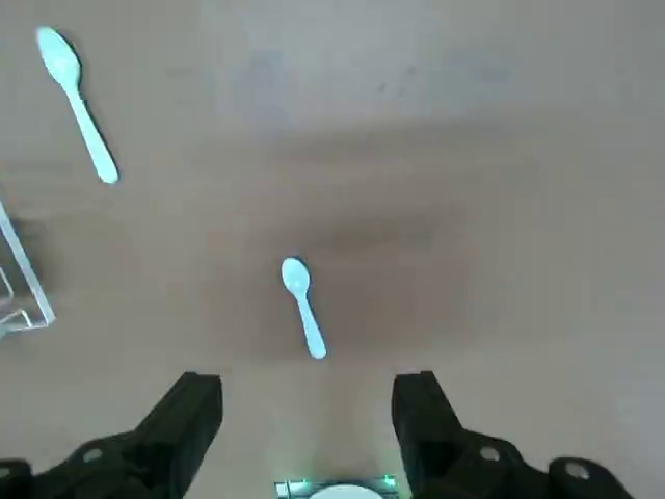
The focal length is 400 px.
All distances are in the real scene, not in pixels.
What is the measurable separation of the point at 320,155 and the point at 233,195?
0.11 metres

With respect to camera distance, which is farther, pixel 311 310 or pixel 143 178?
pixel 311 310

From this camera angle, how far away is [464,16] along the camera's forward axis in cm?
38.5

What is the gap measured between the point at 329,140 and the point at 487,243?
0.722 ft

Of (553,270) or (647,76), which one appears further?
(553,270)

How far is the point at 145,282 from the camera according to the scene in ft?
1.68

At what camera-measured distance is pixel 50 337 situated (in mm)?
551

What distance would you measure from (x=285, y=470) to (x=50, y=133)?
1.873 feet

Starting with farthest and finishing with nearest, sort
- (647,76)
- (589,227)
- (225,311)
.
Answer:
(225,311)
(589,227)
(647,76)

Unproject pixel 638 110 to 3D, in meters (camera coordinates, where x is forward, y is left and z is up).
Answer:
(0.411, -0.312, 0.148)

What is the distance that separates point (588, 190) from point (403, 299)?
9.58 inches

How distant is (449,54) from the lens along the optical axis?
0.40 m

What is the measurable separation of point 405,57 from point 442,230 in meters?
0.19

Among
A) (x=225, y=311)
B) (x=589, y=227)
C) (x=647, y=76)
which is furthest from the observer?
(x=225, y=311)

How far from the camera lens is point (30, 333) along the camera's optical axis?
0.55 metres

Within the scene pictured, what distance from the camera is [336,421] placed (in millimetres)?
594

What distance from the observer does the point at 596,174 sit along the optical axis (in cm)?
43.8

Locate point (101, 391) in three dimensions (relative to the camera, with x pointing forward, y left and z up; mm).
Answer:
(586, 345, -202)

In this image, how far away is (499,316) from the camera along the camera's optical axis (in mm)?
513

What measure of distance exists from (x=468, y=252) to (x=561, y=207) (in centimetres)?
11.4

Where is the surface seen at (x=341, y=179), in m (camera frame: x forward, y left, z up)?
(0.452, -0.006, 0.084)

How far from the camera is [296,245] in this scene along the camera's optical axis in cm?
48.5
